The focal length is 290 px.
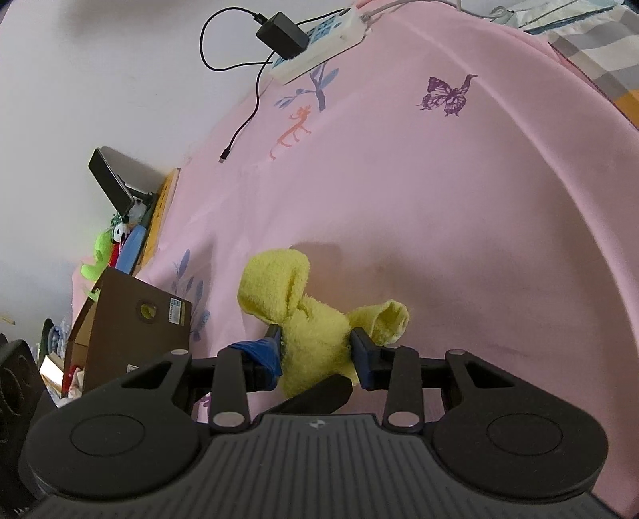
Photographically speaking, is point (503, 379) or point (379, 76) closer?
point (503, 379)

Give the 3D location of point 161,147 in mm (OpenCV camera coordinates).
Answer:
(-335, -243, 540)

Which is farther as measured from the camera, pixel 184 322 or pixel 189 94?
pixel 189 94

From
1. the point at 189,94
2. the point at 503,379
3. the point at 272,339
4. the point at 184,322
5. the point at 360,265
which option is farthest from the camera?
the point at 189,94

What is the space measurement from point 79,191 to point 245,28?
21.80 inches

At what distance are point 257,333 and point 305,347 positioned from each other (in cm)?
10.0

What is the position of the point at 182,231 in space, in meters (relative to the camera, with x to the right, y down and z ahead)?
(-0.205, -0.044, 0.415)

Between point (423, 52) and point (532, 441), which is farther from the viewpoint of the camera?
point (423, 52)

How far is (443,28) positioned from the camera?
219 mm

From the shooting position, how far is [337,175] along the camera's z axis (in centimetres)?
23.3

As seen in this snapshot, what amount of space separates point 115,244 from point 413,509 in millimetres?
759

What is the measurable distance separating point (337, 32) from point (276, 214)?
0.859 feet

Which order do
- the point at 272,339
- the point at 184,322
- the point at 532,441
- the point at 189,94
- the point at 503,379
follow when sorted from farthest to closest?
1. the point at 189,94
2. the point at 184,322
3. the point at 272,339
4. the point at 503,379
5. the point at 532,441

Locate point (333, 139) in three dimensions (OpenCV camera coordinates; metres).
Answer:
(0.014, -0.111, 0.257)

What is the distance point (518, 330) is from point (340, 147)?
7.90 inches

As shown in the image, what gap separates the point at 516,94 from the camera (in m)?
0.147

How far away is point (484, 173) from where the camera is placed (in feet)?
0.492

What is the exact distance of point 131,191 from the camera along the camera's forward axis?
0.562 metres

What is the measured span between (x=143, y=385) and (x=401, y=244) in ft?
0.490

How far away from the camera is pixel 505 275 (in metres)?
0.124

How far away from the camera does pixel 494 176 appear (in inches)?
5.72

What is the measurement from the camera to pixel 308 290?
0.205 m

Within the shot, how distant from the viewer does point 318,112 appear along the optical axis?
295 millimetres
